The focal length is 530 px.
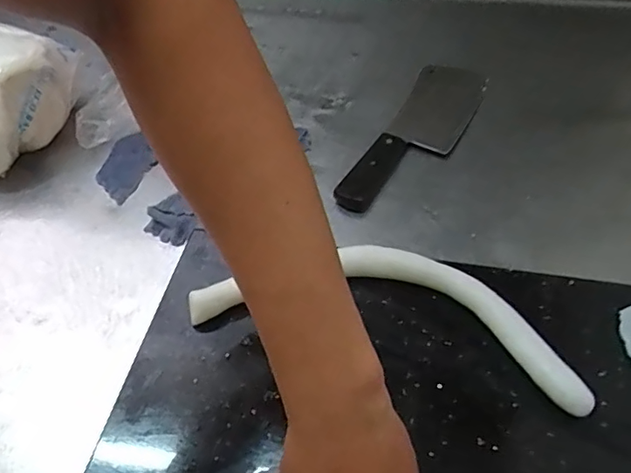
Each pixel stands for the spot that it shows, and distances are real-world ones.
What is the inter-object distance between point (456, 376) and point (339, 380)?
0.651ft

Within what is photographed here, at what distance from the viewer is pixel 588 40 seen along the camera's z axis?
873 mm

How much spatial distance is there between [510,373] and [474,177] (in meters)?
0.239

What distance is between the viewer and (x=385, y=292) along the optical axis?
479 millimetres

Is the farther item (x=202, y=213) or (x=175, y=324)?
(x=175, y=324)

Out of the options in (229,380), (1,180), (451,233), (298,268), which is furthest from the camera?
(1,180)

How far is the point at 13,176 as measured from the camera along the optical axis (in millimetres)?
626

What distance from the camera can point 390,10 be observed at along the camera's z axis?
86.9 cm

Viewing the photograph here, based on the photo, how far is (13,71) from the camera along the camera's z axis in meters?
0.582

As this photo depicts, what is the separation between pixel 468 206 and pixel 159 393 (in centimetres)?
35.7

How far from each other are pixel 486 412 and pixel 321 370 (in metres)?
0.207

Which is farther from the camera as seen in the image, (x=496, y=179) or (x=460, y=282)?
(x=496, y=179)

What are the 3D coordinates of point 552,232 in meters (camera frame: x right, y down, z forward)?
(0.233, -0.004, 0.521)

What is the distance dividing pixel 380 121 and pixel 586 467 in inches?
17.61

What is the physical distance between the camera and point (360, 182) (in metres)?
0.579

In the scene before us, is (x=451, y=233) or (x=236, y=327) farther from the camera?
(x=451, y=233)

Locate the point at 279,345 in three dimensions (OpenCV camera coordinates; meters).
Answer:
(-0.018, 0.055, 0.264)

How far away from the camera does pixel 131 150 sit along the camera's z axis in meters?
0.645

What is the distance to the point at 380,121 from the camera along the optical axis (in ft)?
2.234

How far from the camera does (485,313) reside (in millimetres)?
453

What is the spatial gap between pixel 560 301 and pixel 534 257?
5.0 centimetres

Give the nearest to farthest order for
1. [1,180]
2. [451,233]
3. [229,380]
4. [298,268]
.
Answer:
[298,268]
[229,380]
[451,233]
[1,180]

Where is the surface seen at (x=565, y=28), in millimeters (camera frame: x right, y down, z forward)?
(400, -334, 851)
